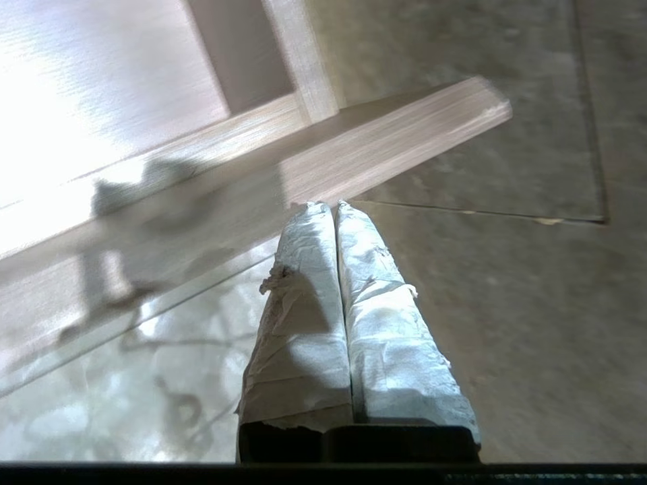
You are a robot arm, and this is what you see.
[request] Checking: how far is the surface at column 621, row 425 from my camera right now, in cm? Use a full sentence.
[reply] The distance between the lens and the surface at column 621, row 425 is 30.1 cm.
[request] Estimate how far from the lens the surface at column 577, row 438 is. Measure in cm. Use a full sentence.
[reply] The distance from the camera to the surface at column 577, row 438 is 34.4 cm.
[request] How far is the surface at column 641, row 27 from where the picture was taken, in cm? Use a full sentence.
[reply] The surface at column 641, row 27 has a depth from the camera of 19.1 cm.
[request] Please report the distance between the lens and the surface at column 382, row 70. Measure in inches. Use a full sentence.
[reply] The surface at column 382, row 70 has a depth from the camera of 13.3 in.
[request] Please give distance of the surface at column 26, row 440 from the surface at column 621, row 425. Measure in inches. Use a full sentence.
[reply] The vector from the surface at column 26, row 440 to the surface at column 621, row 425 has a length of 24.2 in.
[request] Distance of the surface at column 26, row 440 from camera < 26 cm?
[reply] No.
